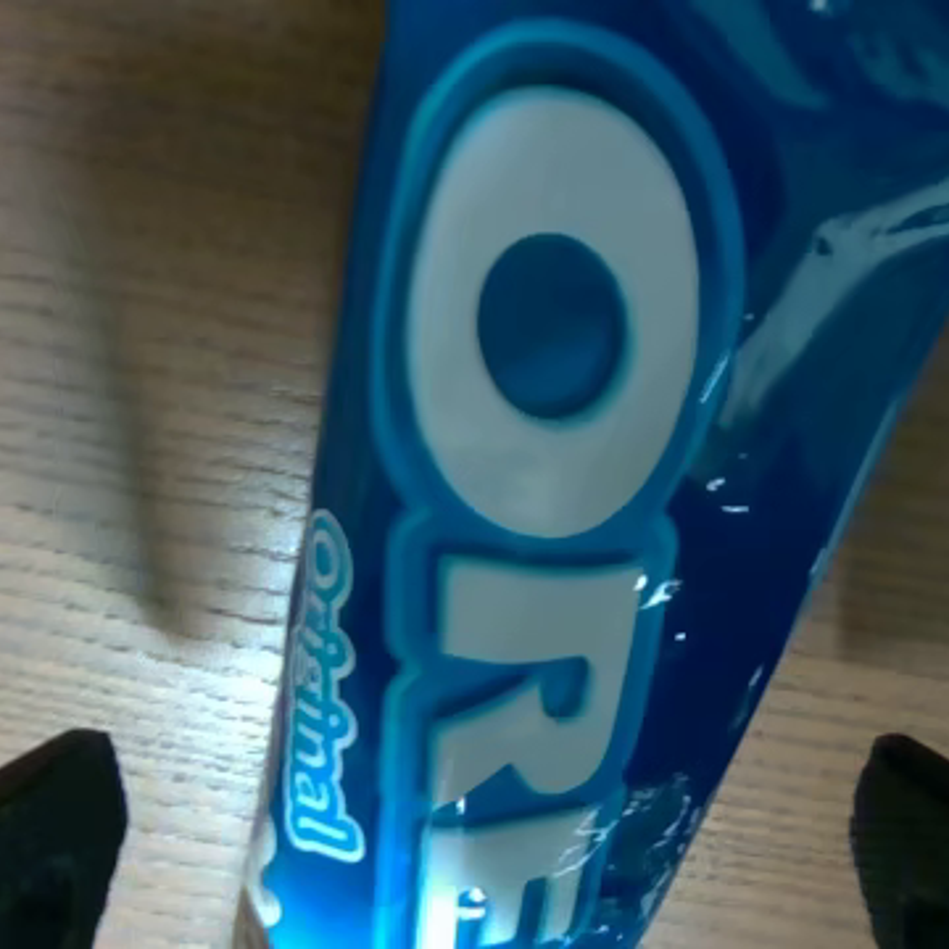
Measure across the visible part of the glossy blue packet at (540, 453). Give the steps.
Actual span ≈ 4.2 cm
Edges: (324, 419), (850, 504)
Span in the image = √((850 - 324)² + (504 - 419)²) = 533 px
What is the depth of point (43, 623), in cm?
11.2
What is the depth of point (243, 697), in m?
0.12
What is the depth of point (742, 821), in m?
0.12
